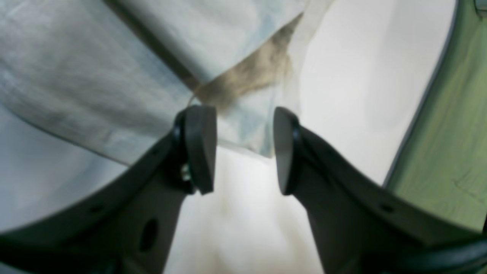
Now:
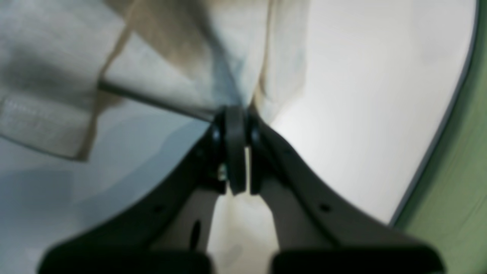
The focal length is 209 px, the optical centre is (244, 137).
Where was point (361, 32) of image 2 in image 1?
[334, 112]
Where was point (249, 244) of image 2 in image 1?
[255, 257]
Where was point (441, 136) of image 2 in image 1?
[391, 179]
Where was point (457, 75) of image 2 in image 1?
[399, 138]
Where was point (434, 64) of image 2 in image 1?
[383, 130]
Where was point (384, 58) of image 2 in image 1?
[349, 127]
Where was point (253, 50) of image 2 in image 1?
[267, 125]
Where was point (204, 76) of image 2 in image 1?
[236, 139]
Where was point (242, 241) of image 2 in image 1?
[249, 255]
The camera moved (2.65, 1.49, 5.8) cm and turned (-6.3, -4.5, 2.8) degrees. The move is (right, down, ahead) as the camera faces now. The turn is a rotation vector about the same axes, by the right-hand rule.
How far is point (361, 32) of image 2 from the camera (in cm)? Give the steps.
Match in image 1: (334, 112)
Lens distortion: small
Corrected for the turn = (334, 112) rotated by (6.3, 4.5, -2.8) degrees = (354, 82)
Disparity in y = 82 - 32 = 50 px
Pixels from centre = 82 - 137 = -55 px
Depth = (focal length * move down - pixels from centre * move ahead) / disparity = (209 * 1.49 - (-55) * 5.8) / 50 = (311.41 - (-319)) / 50 = 630.41 / 50 = 12.6 cm
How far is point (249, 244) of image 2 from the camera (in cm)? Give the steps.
Match in image 1: (255, 257)
Lens distortion: small
Corrected for the turn = (255, 257) rotated by (6.3, 4.5, -2.8) degrees = (276, 228)
Disparity in x = 276 - 249 = 27 px
Pixels from centre = 276 - 244 = 32 px
Depth = (focal length * move right - pixels from centre * move ahead) / disparity = (209 * 2.65 - 32 * 5.8) / 27 = (553.85 - 185.6) / 27 = 368.25 / 27 = 13.6 cm
